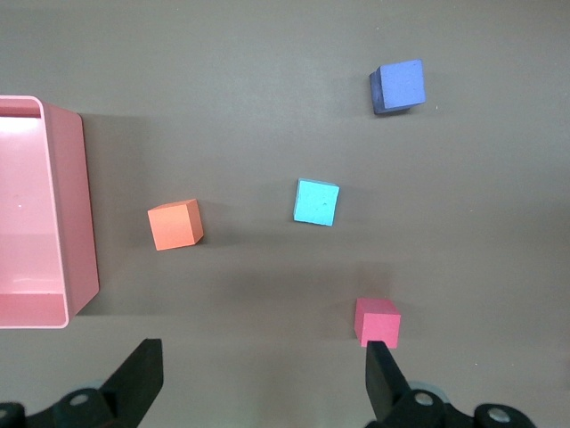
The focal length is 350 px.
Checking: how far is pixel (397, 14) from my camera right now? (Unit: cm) 51.4 cm
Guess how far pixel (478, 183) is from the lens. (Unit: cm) 56.3 cm
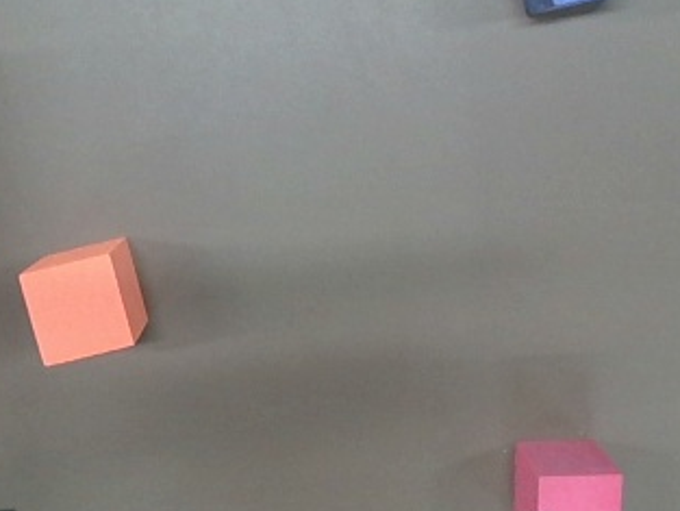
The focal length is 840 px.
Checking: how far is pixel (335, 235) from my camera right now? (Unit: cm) 59.4 cm
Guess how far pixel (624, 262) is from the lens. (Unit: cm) 61.2 cm
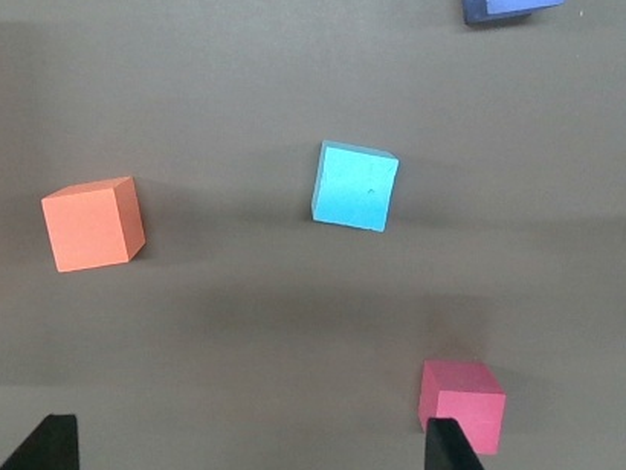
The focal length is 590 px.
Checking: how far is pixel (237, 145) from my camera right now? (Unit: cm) 51.4 cm
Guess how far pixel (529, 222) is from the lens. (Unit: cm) 54.2 cm
